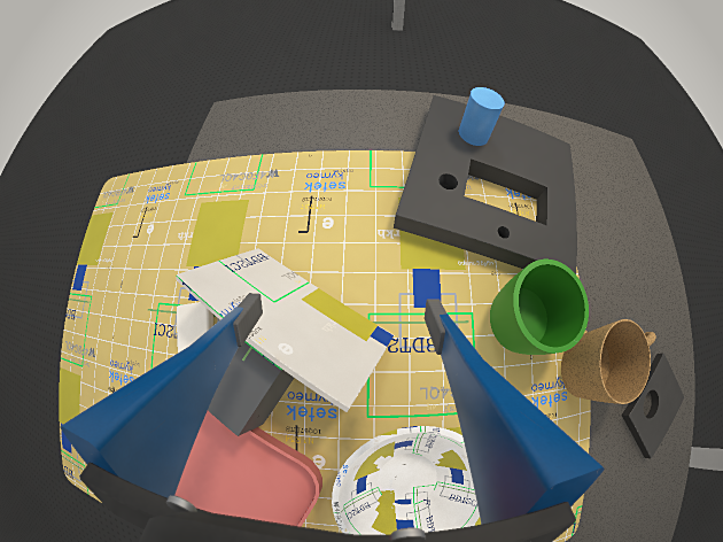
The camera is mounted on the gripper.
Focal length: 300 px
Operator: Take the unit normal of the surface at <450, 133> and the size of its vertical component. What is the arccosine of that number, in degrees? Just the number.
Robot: 0
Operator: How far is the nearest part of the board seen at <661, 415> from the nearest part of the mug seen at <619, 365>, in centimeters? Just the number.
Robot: 5.3
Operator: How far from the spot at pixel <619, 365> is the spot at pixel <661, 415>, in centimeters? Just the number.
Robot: 12.0
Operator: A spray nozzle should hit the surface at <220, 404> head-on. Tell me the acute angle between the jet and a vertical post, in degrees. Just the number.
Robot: 0
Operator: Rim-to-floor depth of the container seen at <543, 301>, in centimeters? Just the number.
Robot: 5.5
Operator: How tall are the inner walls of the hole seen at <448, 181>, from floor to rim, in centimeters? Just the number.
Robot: 1.8
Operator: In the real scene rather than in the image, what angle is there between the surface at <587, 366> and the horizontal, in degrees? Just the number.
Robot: 87
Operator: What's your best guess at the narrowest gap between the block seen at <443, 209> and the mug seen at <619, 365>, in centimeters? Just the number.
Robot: 5.6
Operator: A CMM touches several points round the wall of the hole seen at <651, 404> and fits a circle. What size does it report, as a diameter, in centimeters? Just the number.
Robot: 3.4
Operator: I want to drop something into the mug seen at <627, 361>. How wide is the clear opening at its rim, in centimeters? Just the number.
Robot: 7.0
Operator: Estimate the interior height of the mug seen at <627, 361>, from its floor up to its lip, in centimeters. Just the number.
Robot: 5.6
